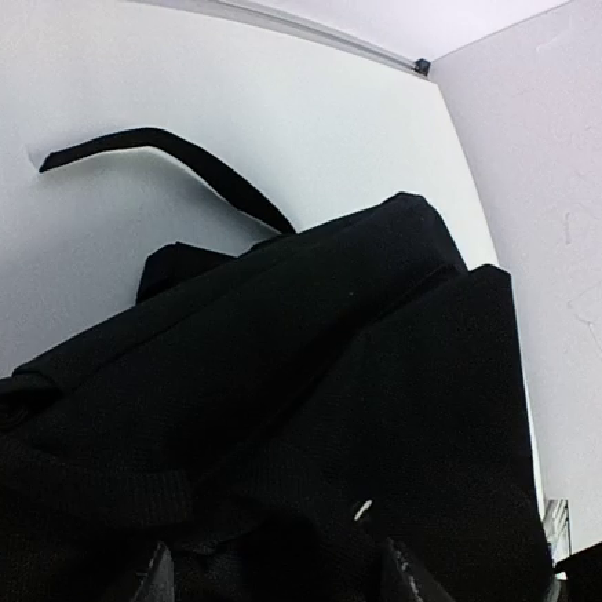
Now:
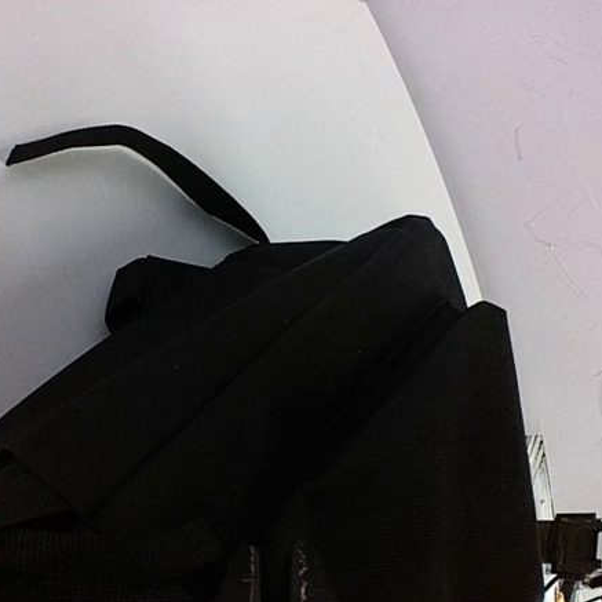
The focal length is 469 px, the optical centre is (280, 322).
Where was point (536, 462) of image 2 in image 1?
[559, 524]
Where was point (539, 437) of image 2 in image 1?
[564, 502]
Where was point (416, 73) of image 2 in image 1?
[478, 155]
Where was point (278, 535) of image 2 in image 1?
moved
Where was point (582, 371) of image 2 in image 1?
out of view
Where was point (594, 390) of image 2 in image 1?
out of view
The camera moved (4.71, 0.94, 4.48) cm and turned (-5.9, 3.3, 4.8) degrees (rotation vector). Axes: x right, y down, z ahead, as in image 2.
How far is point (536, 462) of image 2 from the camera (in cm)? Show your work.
In image 1: (559, 524)
Lens distortion: too large to triangulate
Estimated depth ~ 67.1 cm
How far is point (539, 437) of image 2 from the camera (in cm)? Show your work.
In image 1: (564, 502)
Lens distortion: too large to triangulate
Estimated depth ~ 66.3 cm
